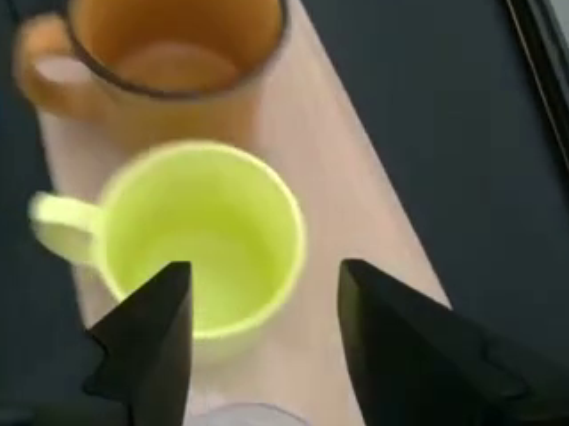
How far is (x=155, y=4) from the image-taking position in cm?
32.6

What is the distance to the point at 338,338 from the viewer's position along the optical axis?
35.3 cm

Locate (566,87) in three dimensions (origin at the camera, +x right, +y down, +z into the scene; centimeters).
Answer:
(22.8, -10.4, 49.5)

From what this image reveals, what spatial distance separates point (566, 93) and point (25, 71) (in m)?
0.420

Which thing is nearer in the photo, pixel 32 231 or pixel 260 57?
pixel 260 57

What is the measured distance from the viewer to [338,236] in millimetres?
381

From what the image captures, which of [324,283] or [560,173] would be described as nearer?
[324,283]

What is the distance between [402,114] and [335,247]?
14.0 centimetres

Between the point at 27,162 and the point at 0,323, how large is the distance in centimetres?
11.5

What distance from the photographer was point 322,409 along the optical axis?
335mm

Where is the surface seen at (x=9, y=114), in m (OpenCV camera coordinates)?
(-0.204, -0.073, 0.397)

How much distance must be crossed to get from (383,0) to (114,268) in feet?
1.234

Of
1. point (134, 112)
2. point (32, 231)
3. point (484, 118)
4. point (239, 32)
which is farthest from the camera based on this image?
point (484, 118)

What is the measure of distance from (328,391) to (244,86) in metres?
0.182

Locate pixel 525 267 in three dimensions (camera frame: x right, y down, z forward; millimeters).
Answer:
(162, 36, 417)

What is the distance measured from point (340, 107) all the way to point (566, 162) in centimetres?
17.9

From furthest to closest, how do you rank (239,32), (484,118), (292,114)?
(484,118), (292,114), (239,32)

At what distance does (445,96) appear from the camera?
471 millimetres

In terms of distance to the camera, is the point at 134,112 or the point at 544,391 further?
the point at 134,112

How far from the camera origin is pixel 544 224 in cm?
43.4

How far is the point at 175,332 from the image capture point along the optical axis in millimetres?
79

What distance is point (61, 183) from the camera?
334 mm

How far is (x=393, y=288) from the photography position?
94 mm
